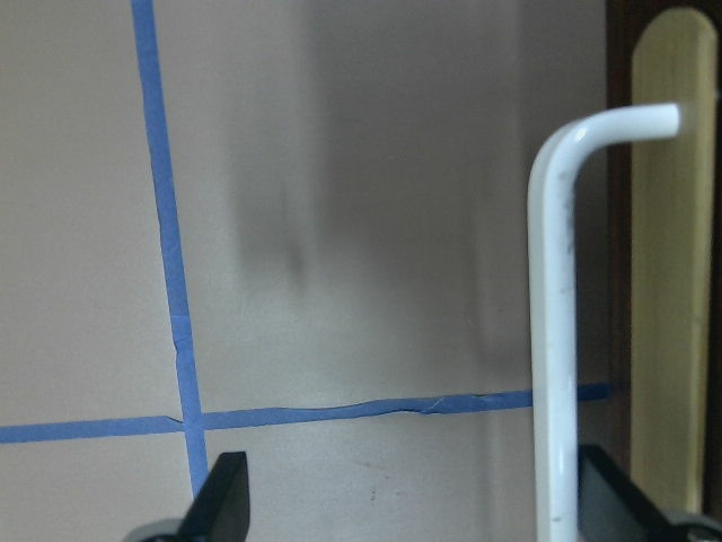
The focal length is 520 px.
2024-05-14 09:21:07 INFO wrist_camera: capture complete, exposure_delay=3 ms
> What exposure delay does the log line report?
3 ms
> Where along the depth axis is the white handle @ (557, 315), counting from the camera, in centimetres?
14.6
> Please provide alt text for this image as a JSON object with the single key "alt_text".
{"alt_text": "A white bar handle beside a pale wooden strip, in front of a plain surface marked with crossing lines of blue tape."}
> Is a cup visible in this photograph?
No, there is no cup visible in the photograph.
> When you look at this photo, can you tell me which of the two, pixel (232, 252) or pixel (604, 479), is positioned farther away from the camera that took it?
pixel (232, 252)
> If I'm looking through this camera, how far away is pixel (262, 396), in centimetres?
28.7
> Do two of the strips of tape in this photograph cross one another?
Yes, they cross.
